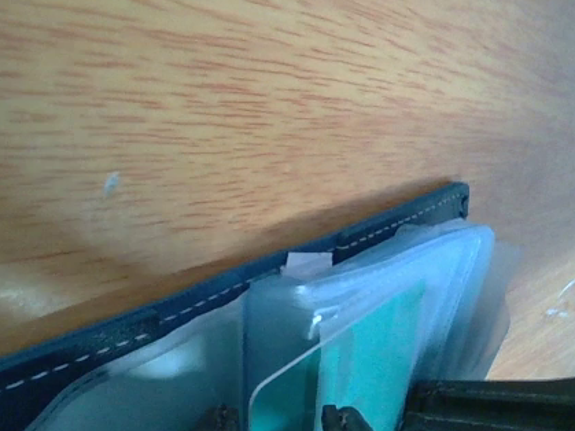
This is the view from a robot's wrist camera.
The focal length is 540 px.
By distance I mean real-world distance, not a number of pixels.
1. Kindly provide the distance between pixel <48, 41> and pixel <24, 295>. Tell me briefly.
roughly 0.032 meters
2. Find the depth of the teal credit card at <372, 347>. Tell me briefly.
Close to 0.108 meters.
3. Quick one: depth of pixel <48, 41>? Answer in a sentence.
I'd estimate 0.063 meters.
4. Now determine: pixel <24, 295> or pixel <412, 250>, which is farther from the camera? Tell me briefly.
Probably pixel <412, 250>.
